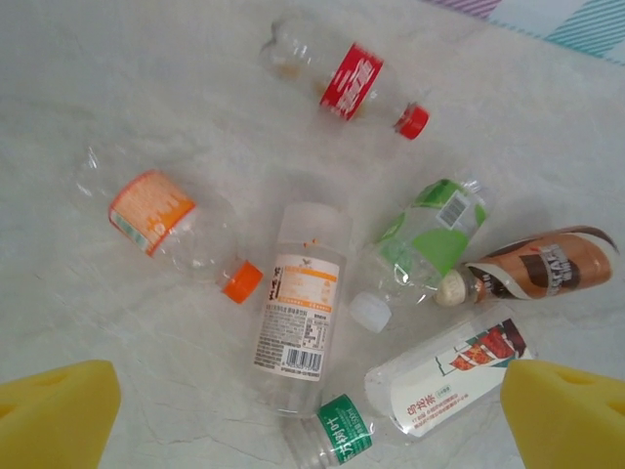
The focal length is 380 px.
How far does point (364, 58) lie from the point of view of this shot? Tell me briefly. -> About 12.7 inches from the camera.
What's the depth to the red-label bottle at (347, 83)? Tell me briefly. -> Around 12.7 inches.
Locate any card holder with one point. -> I don't see any card holder in this image.
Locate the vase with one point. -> There isn't a vase in this view.
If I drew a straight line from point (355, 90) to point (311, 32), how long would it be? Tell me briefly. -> About 2.4 inches, straight-line.
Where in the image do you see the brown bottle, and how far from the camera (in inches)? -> (542, 264), 12.9 inches
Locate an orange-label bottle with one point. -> (156, 220)
